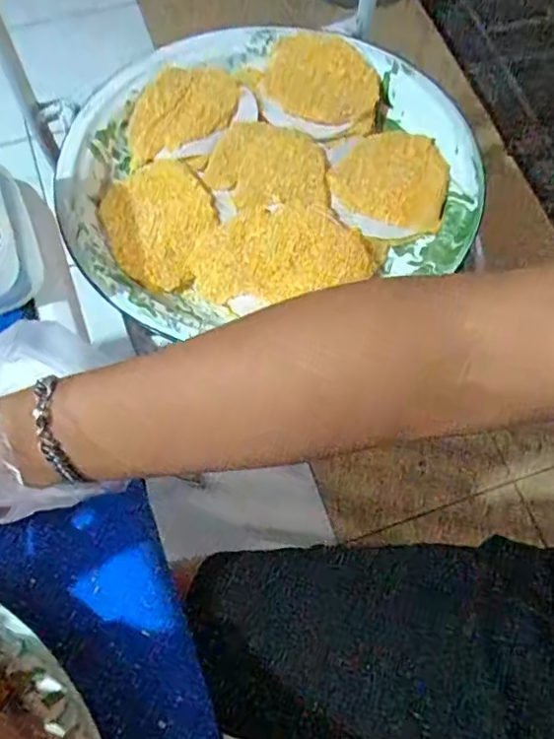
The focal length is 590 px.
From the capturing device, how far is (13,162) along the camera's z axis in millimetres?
631

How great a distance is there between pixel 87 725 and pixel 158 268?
1.129 feet

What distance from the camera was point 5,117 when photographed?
0.603 meters

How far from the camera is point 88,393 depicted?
0.254 m

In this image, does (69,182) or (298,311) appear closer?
(298,311)

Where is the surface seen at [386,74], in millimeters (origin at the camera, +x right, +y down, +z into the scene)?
(112, -300, 596)

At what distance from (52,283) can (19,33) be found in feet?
4.366

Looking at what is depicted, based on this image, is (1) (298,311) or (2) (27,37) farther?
(2) (27,37)

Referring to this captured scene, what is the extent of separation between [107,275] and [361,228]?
0.750 feet

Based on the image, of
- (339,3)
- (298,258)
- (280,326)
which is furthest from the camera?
(339,3)

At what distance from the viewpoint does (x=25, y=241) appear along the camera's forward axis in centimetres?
45.6

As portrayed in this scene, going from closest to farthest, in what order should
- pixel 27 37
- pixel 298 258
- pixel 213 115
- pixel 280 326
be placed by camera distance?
1. pixel 280 326
2. pixel 298 258
3. pixel 213 115
4. pixel 27 37

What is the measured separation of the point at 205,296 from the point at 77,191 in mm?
156

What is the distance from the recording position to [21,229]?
45.7 cm

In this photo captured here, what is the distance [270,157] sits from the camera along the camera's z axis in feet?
1.809

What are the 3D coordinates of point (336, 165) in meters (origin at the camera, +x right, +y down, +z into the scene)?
(0.056, -0.193, 0.553)

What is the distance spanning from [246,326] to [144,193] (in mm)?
330

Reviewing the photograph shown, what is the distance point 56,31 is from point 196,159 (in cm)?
115.4

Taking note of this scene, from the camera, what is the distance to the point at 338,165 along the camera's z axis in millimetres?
552

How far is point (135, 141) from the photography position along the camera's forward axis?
1.914 feet

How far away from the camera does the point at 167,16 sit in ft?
4.608

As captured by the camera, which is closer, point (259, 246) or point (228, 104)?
point (259, 246)

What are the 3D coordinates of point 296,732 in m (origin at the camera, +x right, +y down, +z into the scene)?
(0.013, 0.245, 0.395)
